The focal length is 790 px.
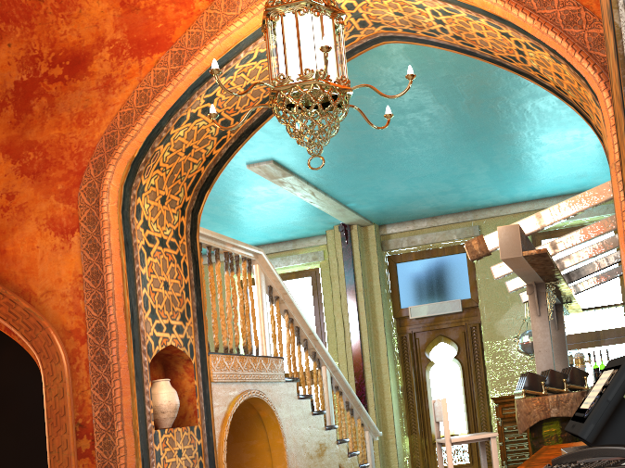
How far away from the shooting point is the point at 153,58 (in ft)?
21.1

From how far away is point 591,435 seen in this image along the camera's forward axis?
2196mm

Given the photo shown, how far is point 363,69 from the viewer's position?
7.64m

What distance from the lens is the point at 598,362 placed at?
12062mm

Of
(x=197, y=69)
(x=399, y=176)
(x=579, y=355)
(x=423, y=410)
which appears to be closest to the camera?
(x=197, y=69)

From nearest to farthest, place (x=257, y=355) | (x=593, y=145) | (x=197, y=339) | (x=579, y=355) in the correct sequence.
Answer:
1. (x=197, y=339)
2. (x=257, y=355)
3. (x=579, y=355)
4. (x=593, y=145)

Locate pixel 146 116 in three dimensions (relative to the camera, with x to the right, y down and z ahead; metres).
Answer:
(-1.16, -0.82, 6.26)

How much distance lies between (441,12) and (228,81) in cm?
171

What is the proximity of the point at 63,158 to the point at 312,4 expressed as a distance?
266 centimetres

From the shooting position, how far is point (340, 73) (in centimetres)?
477

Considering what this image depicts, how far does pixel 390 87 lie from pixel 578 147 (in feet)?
11.5

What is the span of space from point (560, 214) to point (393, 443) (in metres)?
7.40

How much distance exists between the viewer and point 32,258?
6513 millimetres

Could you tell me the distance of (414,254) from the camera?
13606mm

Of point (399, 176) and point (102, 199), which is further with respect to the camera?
point (399, 176)

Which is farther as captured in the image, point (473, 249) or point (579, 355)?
point (579, 355)

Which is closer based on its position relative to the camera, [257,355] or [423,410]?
[257,355]

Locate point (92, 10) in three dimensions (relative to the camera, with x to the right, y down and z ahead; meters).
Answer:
(-1.59, -1.61, 6.62)

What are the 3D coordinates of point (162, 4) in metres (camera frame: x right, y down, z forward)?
(-1.07, -1.65, 6.43)

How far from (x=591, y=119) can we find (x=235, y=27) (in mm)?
2705

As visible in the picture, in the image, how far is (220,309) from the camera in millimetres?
7718

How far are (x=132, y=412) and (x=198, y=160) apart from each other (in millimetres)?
2186

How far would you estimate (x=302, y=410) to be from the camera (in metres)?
8.74
